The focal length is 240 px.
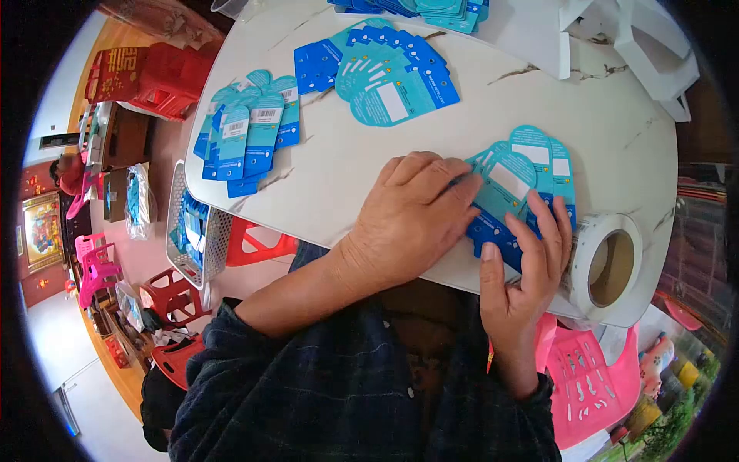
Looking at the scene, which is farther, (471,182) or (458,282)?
(458,282)

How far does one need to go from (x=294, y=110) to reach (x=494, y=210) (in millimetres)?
233

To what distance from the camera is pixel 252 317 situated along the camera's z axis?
8.83 inches

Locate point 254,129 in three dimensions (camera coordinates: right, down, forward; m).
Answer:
(-0.144, -0.122, 0.225)

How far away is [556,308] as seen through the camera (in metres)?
0.22

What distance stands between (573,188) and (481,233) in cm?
11.3

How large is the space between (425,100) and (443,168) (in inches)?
3.46

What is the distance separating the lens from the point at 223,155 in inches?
9.11

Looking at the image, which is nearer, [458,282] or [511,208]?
[511,208]

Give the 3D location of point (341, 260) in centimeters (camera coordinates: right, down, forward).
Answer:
(-3.4, 2.2, 20.4)

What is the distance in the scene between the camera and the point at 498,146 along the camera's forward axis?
0.653 ft

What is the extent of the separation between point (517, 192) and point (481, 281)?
9.2 cm

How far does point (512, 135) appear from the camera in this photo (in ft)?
0.63

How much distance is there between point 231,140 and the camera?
0.745 feet

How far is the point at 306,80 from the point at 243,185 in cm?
14.1

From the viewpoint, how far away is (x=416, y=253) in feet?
0.58

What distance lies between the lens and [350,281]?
19.8 centimetres

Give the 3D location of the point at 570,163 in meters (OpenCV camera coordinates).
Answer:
(0.191, -0.072, 0.173)

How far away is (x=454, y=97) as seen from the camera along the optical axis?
0.651 feet

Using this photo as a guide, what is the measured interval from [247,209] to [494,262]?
0.894 feet
